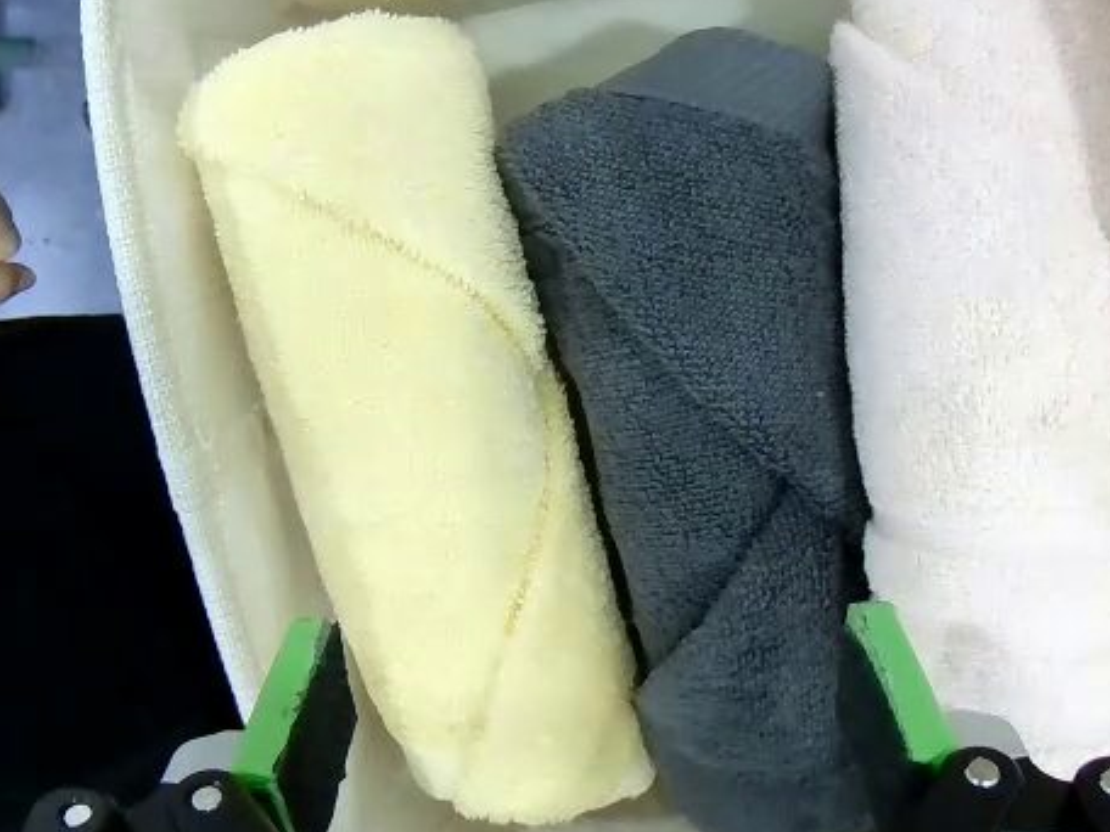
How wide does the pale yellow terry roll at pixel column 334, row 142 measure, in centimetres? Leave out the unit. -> 6.4
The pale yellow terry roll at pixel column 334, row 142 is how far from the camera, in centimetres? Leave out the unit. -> 17.0
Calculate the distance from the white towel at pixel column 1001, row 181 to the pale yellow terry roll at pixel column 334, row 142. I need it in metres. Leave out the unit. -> 0.129
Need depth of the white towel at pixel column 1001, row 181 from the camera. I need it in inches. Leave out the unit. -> 5.7
